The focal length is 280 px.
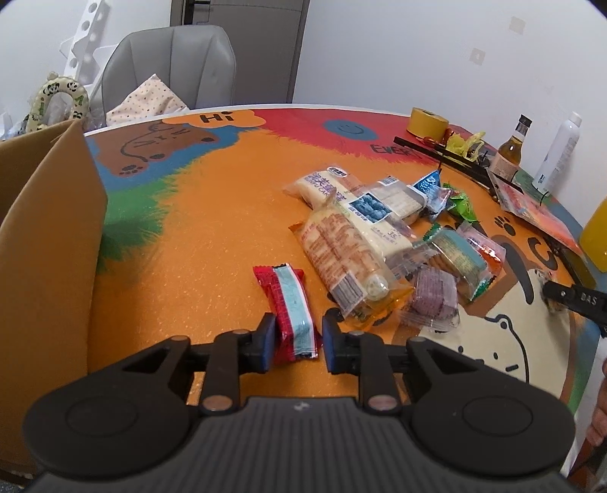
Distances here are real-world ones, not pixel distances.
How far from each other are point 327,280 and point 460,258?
0.410ft

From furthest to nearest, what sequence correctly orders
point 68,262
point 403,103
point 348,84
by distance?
point 348,84
point 403,103
point 68,262

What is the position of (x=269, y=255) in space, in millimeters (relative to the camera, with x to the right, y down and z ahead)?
(-24, 0, 216)

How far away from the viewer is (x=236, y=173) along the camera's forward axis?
0.291m

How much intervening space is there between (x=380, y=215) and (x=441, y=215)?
0.126m

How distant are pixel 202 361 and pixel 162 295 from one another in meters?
0.099

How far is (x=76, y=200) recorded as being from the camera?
128 mm

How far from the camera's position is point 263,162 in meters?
0.315

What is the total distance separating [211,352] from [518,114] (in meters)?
0.945

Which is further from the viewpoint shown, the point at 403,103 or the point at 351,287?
the point at 403,103

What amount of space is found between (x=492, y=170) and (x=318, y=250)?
45.6 cm

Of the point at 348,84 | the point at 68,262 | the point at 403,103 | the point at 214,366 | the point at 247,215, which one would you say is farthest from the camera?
the point at 348,84

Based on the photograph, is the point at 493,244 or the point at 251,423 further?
the point at 493,244

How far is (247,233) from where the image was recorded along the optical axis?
22.8 centimetres

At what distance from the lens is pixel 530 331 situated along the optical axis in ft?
0.650

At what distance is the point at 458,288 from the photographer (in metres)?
0.211

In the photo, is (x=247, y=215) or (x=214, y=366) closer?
(x=214, y=366)

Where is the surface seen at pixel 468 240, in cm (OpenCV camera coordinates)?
(16.7, -1.4, 24.7)

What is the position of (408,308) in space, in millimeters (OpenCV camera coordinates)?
(76, 38, 185)

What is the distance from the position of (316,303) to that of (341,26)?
1.620 meters

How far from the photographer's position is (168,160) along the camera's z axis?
0.294 m

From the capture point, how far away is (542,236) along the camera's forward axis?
13.20 inches

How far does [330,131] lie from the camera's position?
42.1cm
